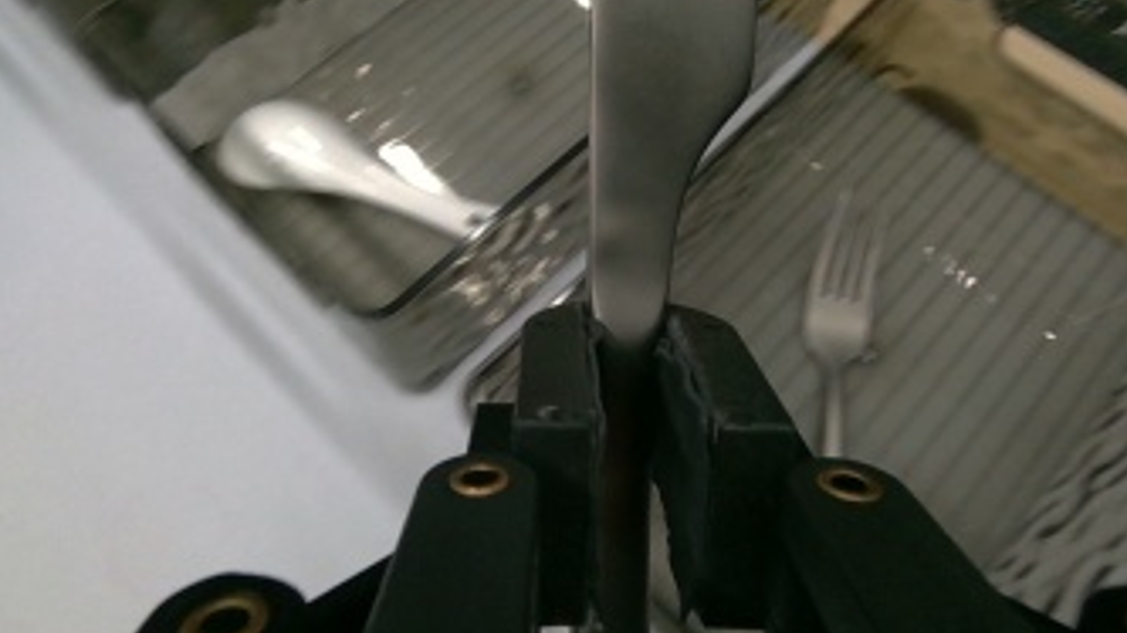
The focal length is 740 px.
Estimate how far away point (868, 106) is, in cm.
32.0
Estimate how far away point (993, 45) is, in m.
0.292
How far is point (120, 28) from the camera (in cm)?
33.5
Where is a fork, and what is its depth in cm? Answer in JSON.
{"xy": [844, 265], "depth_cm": 28.7}
